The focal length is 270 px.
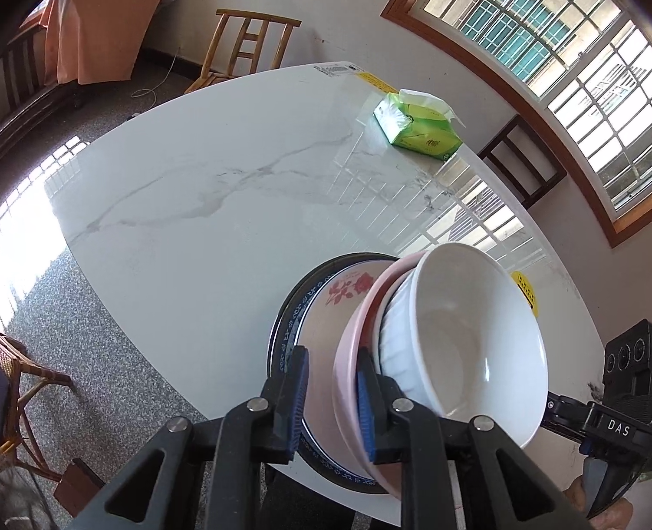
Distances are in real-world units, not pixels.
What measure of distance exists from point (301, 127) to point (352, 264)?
0.23m

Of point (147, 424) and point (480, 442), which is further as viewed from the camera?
point (147, 424)

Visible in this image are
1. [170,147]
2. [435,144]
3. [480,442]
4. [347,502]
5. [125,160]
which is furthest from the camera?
[435,144]

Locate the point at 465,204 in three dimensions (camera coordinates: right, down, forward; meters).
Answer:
(0.231, -0.103, 0.392)

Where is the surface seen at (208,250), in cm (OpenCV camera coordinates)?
(-9.7, -1.3, 20.5)

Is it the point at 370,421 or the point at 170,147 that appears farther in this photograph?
the point at 170,147

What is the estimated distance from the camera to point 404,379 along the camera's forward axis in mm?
92

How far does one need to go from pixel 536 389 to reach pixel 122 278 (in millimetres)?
307

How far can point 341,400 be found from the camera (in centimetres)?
10.2

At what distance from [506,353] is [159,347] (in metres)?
0.24

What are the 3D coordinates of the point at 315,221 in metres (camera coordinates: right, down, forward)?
(-0.010, -0.042, 0.257)

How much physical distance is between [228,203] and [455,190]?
0.36 meters

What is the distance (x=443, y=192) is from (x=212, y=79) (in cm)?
121.7

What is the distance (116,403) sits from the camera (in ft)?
1.85

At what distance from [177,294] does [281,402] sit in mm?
143

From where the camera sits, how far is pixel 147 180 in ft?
0.69

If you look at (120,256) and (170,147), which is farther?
(170,147)

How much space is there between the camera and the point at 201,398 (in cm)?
15.3

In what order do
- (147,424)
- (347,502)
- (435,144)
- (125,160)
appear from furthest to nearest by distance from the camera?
(147,424) > (435,144) > (125,160) > (347,502)

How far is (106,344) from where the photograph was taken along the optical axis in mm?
634

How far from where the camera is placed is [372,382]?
0.287 ft

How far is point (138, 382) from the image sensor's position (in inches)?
24.87

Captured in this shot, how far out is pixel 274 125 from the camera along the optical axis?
0.31 m
